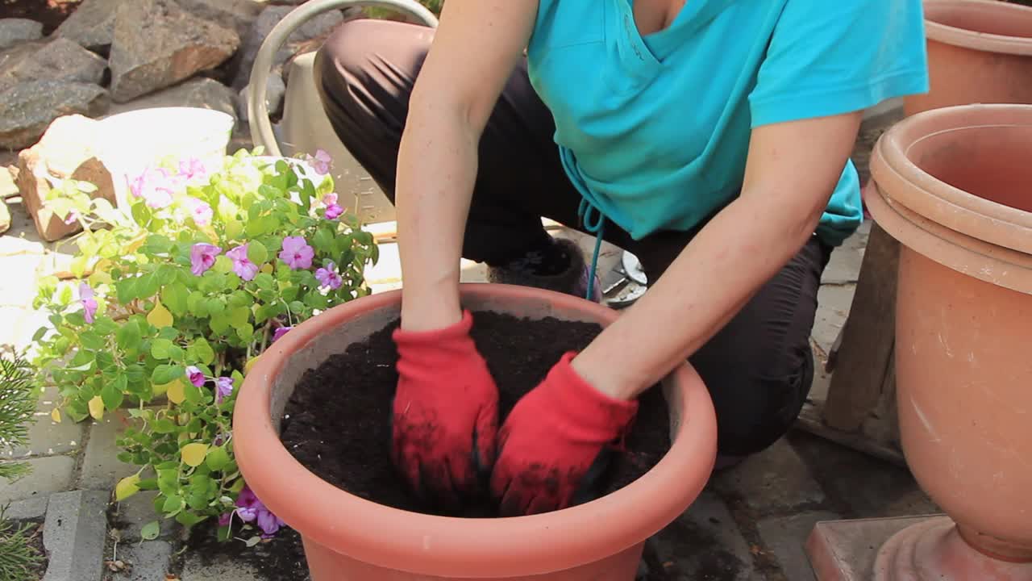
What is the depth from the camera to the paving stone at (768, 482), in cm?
157.3
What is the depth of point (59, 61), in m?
3.189
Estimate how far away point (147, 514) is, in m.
1.423
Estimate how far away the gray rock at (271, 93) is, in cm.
314.5
